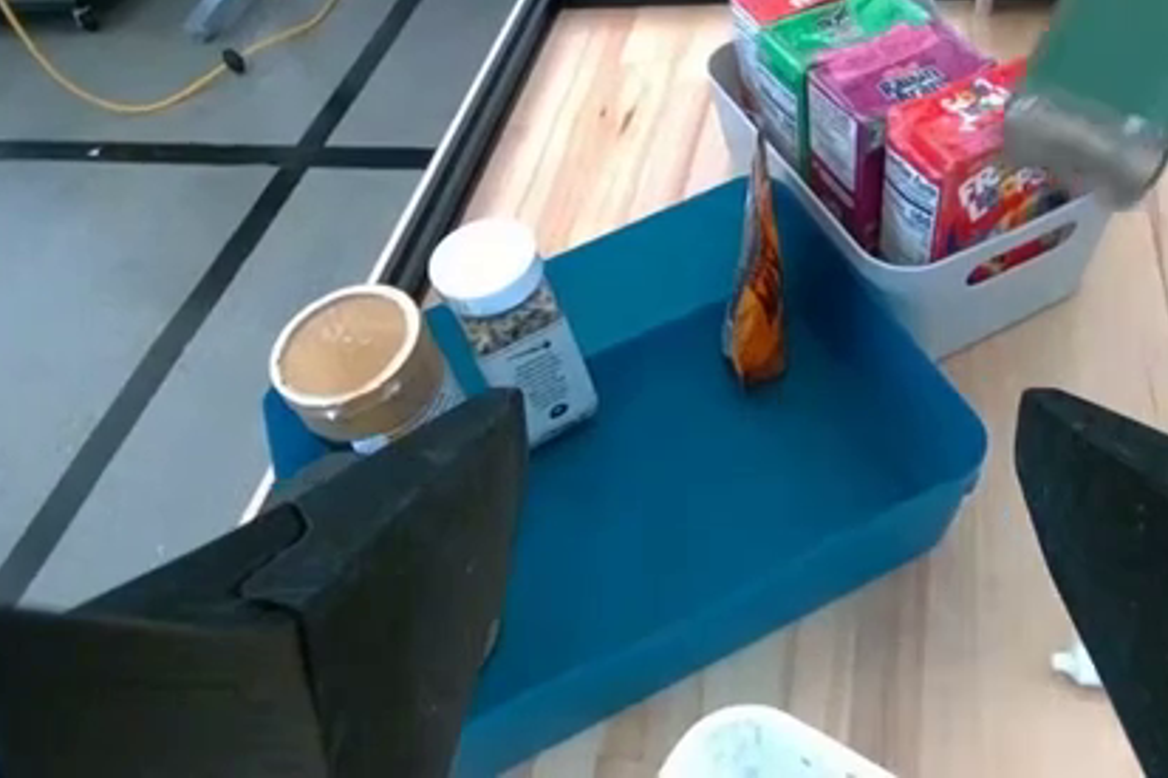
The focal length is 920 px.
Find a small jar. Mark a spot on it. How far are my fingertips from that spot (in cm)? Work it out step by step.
Where the fingertips would meet: pixel (780, 438), depth ≈ 11.0 cm
Small jar: pixel (490, 281), depth ≈ 36.3 cm
Forward = object depth - fingertip depth = 36.3 - 11.0 = 25.3 cm
Right of the fingertips ≈ -9.1 cm
Down from the fingertips ≈ -1.8 cm
Total distance = √(forward² + right² + down²) = √(25.3² + (-9.1)² + (-1.8)²) = 26.9 cm
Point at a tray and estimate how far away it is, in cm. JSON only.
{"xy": [728, 504], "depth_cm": 40.4}
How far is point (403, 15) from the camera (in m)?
2.414
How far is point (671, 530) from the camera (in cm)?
40.1
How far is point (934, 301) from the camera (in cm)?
39.6
